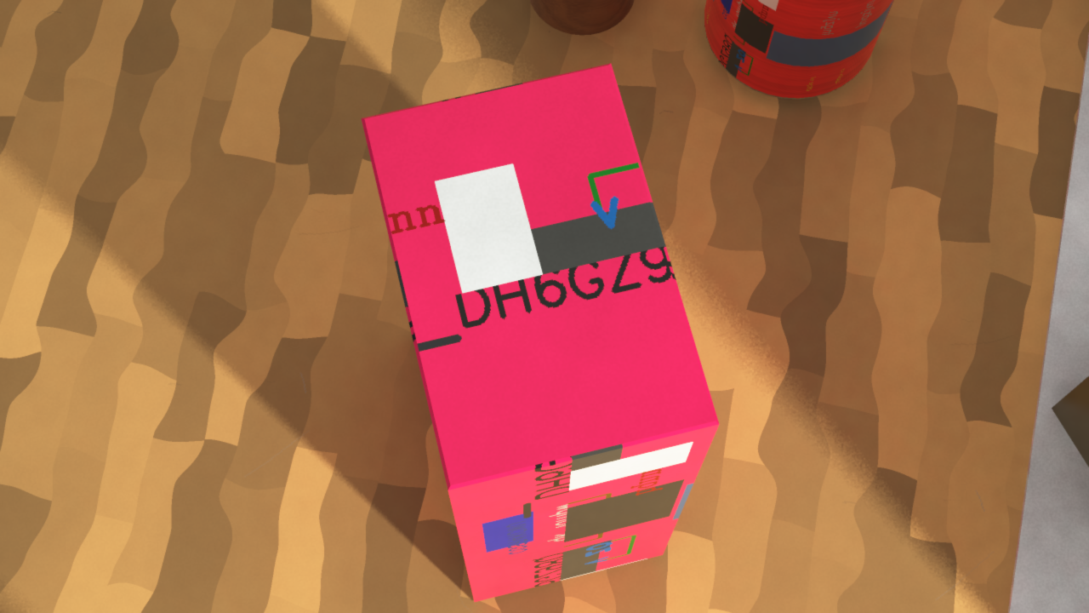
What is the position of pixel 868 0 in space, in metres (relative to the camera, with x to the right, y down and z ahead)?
(0.109, -0.103, 0.506)

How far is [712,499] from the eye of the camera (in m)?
0.518

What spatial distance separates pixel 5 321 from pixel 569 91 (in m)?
0.259

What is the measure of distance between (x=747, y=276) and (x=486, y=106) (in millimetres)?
190

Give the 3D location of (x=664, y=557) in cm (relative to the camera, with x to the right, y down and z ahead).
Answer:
(4.1, 8.5, 51.1)

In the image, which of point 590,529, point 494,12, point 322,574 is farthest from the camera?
point 494,12

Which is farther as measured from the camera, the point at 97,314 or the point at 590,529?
the point at 97,314

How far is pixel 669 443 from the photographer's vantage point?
360 mm

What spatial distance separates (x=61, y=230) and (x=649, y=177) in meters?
0.216

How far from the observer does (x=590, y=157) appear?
1.238 ft

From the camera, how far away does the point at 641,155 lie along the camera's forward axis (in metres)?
0.562

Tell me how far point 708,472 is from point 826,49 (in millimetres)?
154

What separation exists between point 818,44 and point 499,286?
0.698 feet

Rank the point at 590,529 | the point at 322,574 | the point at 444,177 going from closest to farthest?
the point at 444,177, the point at 590,529, the point at 322,574

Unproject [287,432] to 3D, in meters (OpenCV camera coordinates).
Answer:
(-0.090, 0.044, 0.525)

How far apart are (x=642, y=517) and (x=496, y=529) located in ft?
0.177

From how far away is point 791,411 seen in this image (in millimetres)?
529

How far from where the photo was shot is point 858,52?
54.5cm

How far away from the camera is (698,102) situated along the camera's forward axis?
0.570 meters

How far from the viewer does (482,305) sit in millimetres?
364

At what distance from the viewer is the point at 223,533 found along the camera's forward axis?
1.682ft

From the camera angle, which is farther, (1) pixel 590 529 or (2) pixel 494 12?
(2) pixel 494 12
